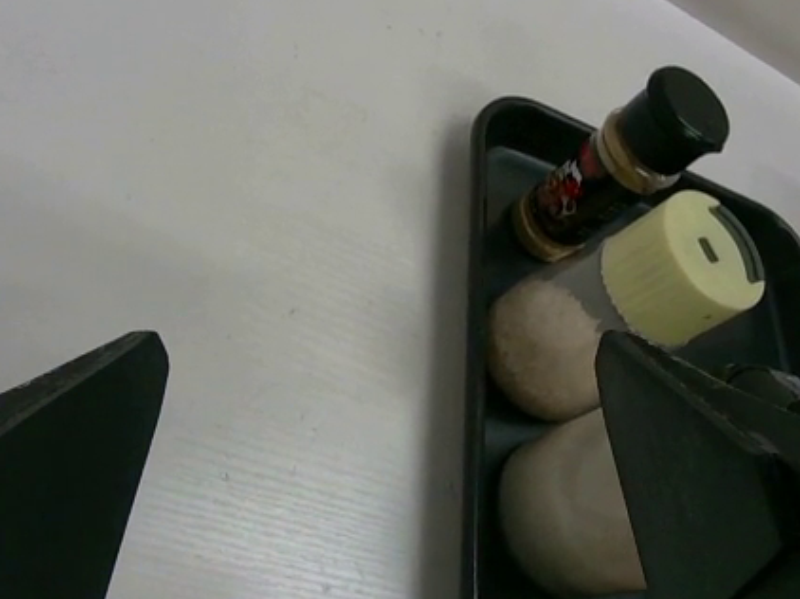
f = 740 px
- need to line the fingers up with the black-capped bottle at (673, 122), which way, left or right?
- Right
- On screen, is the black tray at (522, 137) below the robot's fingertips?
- No
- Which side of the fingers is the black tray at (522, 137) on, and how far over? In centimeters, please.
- Right: 6.8 centimeters
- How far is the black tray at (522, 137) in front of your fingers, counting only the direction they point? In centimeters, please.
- 21.7 centimeters
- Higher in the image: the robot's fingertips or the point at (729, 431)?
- The robot's fingertips
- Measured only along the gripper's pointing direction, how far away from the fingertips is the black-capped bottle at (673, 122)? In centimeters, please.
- 14.3 centimeters
